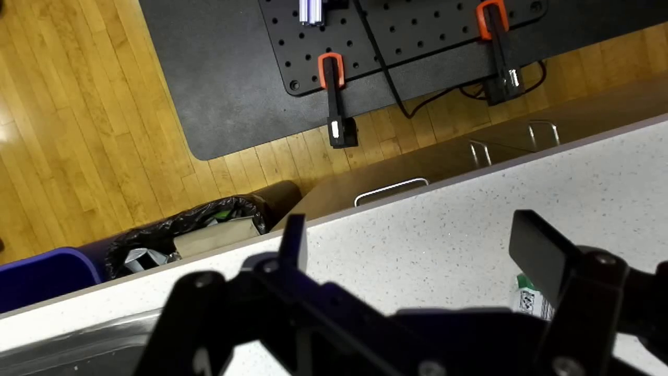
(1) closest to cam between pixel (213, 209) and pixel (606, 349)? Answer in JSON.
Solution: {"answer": "pixel (606, 349)"}
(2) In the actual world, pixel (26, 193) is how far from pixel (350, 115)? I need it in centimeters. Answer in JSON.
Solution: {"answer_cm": 154.3}
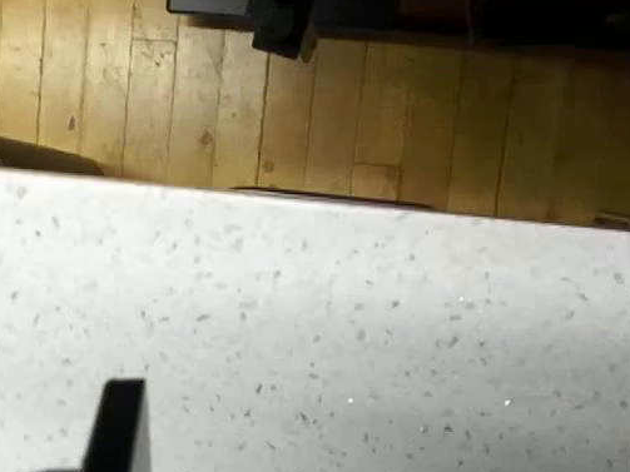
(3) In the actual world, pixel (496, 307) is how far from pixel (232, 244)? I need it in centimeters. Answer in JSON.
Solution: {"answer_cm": 8.3}
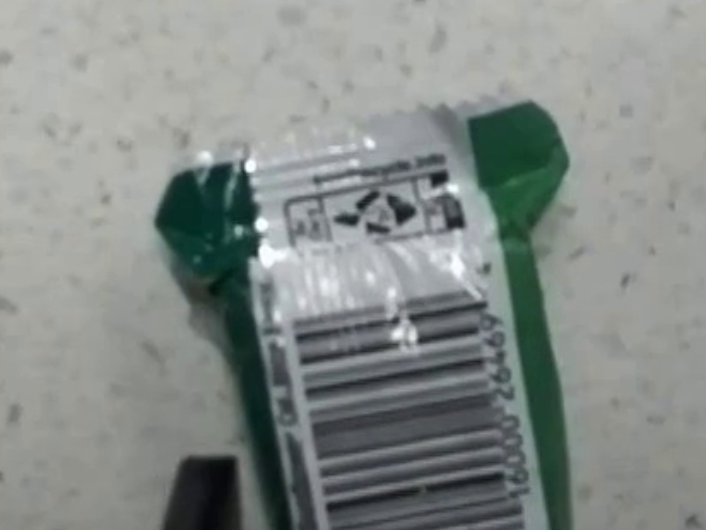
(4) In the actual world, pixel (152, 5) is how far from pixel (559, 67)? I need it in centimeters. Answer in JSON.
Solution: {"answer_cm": 5.8}
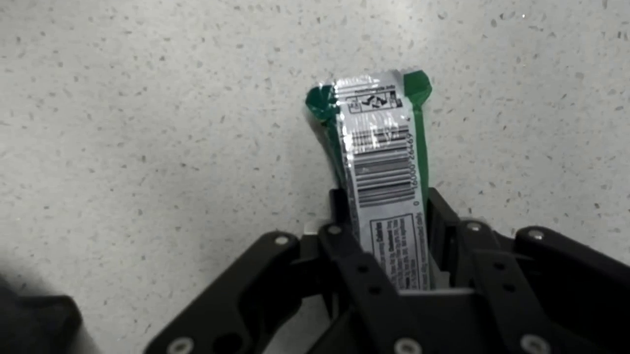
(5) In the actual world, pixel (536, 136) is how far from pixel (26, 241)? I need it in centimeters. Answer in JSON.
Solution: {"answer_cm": 26.3}
